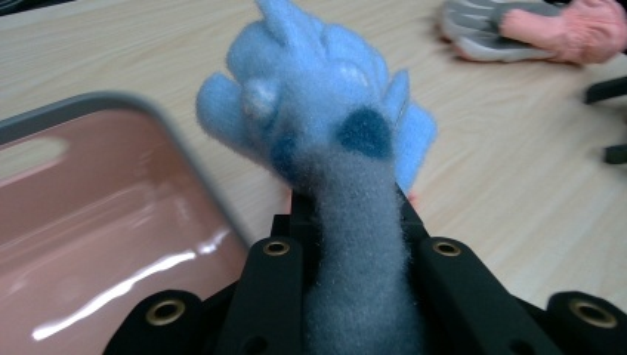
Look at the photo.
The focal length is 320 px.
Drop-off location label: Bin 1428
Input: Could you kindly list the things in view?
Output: In view are a fuzzy blue and grey object, a black gripper, a pink tray with a grey rim, a grey and white item with something pink by it, some dark parts at the right edge, and a light wood-look surface.
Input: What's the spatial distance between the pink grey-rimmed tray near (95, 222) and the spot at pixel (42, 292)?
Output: Estimated: 5.1 cm.
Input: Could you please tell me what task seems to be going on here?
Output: Gripping a soft, fuzzy object
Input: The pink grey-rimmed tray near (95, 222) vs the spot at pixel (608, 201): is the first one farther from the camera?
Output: nope
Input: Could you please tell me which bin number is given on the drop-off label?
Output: Bin 1428
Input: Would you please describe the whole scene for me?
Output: A black gripper is seen up close, with a fuzzy blue and grey object between its jaws, above a light wood-look surface. A shiny pink tray with a grey rim sits on the left. In the upper right there is a blurry grey and white item with something pink by it.
